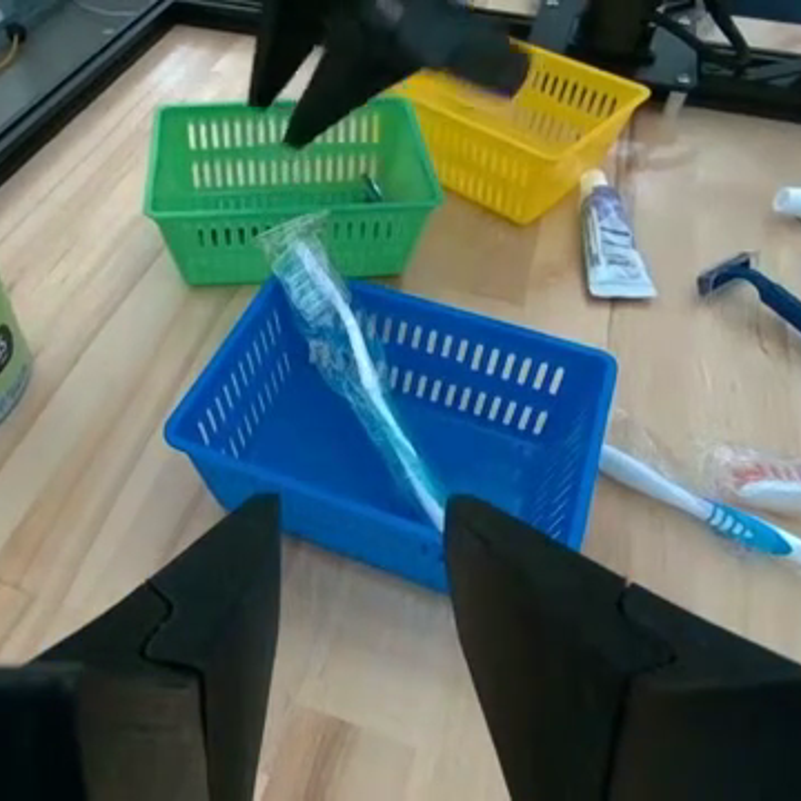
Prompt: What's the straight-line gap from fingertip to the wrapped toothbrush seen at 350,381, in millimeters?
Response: Straight-line range from the fingertips to the wrapped toothbrush seen at 350,381: 193 millimeters.

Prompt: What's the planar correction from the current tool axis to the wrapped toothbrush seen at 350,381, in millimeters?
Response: The in-plane displacement from the gripper axis to the wrapped toothbrush seen at 350,381 amounts to 9 millimeters to the right and 37 millimeters down.

